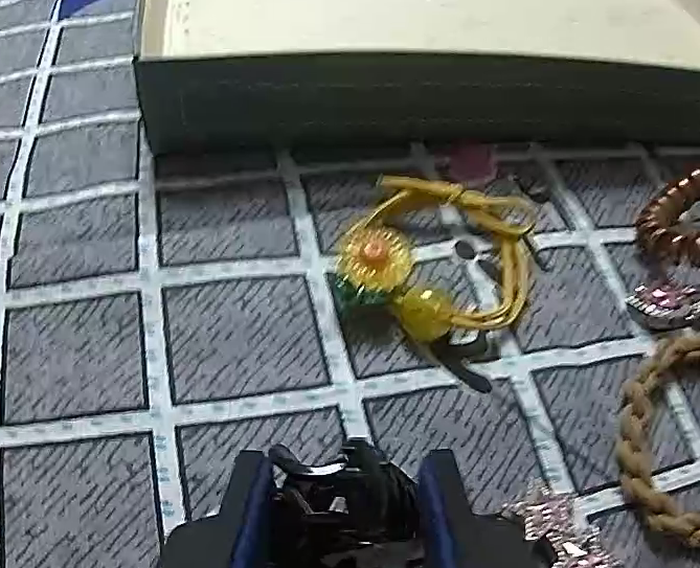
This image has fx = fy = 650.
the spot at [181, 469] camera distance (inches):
5.2
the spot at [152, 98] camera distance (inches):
6.9
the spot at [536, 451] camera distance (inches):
5.6
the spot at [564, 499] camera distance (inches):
5.3
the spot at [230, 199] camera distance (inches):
7.3
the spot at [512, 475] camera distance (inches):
5.5
